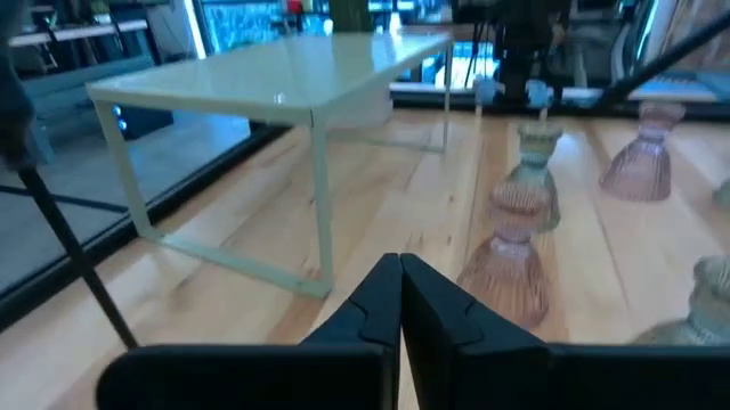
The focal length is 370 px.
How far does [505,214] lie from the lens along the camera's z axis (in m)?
0.238

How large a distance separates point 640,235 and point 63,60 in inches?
158.25

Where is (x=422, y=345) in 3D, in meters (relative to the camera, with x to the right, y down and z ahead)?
(0.012, 0.029, 0.079)

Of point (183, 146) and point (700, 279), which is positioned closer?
point (700, 279)

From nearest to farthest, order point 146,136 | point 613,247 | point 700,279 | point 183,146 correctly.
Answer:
point 700,279
point 613,247
point 183,146
point 146,136

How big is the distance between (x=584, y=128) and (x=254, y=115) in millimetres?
549

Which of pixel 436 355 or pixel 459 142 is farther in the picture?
pixel 459 142

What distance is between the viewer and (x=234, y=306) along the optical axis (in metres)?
0.316

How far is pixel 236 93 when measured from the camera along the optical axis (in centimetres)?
26.6

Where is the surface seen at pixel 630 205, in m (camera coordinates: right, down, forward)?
(0.280, -0.003, 0.390)

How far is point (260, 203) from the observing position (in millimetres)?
461

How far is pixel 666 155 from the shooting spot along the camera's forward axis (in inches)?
15.57

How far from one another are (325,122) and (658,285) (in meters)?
0.287

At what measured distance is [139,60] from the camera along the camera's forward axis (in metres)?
3.306

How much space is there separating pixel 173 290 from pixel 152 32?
4.113m

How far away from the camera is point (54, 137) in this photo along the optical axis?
301.1 cm

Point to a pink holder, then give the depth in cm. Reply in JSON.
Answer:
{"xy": [510, 256], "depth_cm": 25.6}

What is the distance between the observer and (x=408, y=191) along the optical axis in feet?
1.466
